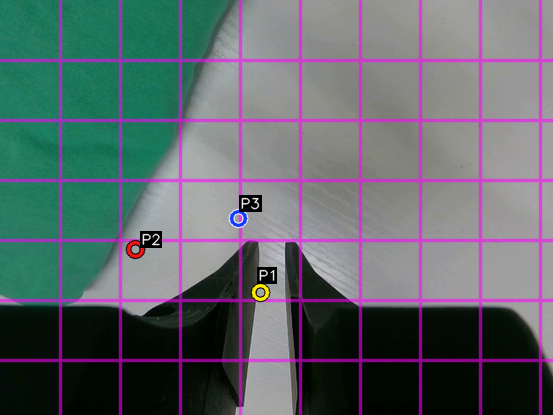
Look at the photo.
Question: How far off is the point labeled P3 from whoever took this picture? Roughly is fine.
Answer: About 19 centimetres from the camera.

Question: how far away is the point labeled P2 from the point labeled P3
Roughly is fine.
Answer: Straight line: 6 centimetres.

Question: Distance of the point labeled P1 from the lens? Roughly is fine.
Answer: It's roughly 21 centimetres from the lens.

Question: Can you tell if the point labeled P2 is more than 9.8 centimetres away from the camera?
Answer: yes

